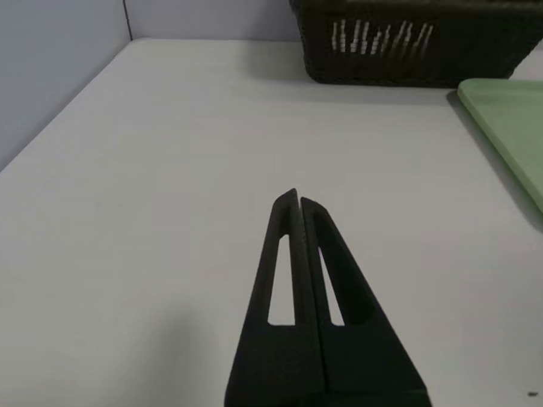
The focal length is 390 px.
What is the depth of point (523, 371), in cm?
19.2
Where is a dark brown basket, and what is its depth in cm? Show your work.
Position in the image: (380, 42)
Edge pixels: (302, 43), (537, 43)
Size in pixels = 537 - 302 = 235 px
Physical size: about 24.3 cm
Distance from the camera = focal length * physical size / size in pixels = 390 * 24.3 / 235 = 40.3 cm
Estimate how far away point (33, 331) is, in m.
0.208
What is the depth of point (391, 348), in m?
0.070
